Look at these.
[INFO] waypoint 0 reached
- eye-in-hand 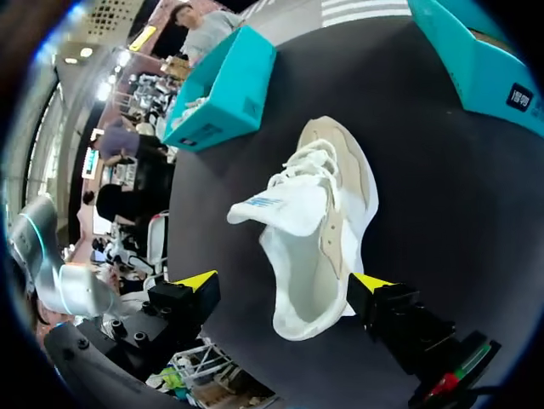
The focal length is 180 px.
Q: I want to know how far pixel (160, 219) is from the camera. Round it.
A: 1.10 m
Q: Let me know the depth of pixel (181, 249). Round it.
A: 0.60 m
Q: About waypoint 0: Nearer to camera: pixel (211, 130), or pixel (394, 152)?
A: Pixel (394, 152)
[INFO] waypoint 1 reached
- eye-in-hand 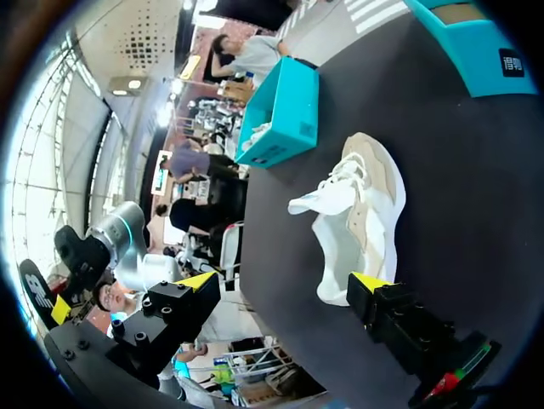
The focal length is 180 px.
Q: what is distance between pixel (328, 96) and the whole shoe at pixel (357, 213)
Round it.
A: 0.40 m
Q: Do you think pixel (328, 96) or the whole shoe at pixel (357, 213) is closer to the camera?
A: The whole shoe at pixel (357, 213)
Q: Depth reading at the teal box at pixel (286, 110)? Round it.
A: 0.42 m
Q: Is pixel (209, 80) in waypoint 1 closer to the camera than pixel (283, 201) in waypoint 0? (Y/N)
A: N
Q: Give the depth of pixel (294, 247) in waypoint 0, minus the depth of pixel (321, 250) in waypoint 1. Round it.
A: -0.21 m
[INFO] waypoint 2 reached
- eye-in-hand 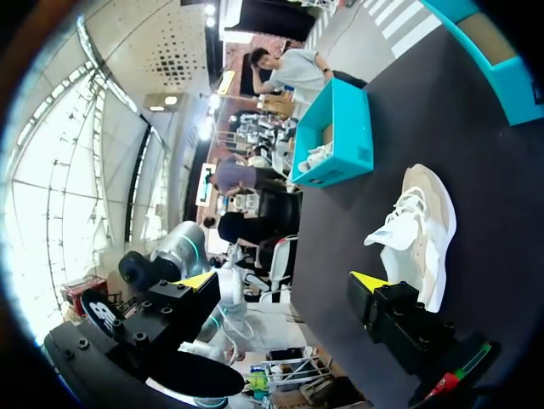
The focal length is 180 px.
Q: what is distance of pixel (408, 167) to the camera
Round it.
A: 0.33 m
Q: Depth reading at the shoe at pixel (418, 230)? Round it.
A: 0.21 m
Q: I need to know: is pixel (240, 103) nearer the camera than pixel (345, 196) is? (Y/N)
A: N
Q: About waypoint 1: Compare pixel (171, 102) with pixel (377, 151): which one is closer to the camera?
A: Pixel (377, 151)
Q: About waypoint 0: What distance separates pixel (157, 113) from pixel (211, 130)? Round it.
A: 4.72 m
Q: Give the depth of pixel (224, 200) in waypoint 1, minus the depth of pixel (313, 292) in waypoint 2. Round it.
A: 1.28 m
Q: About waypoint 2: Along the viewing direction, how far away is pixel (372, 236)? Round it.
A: 0.23 m
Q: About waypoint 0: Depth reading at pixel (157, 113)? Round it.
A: 3.21 m
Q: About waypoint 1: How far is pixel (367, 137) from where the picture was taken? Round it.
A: 0.27 m
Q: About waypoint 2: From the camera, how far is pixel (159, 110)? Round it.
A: 4.66 m
